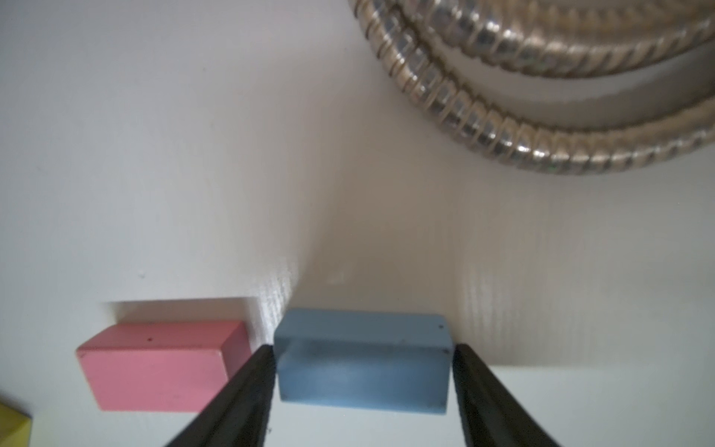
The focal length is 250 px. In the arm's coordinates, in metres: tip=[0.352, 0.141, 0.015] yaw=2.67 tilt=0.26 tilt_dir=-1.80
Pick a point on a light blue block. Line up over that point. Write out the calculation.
Light blue block: at (363, 371)
Where the gripper would land: (359, 364)
Gap right in the image ≈ 0.002 m
Gap up in the image ≈ 0.004 m
Image right, in the arm's axes = (cos(yaw), sin(yaw)) = (cos(2.67), sin(2.67)) = (-0.891, 0.454)
Image up, in the arm's axes = (-sin(yaw), cos(yaw)) = (-0.454, -0.891)
Move = gap right × image right + gap up × image up = 0.002 × (-0.891, 0.454) + 0.004 × (-0.454, -0.891) = (-0.004, -0.003) m
Target = tip + move = (0.352, 0.141) + (-0.004, -0.003) = (0.348, 0.138) m
Distance to move = √((-0.004)² + (-0.003)²) = 0.005 m
Lined up already (within 0.02 m)? 0.005 < 0.02, so yes
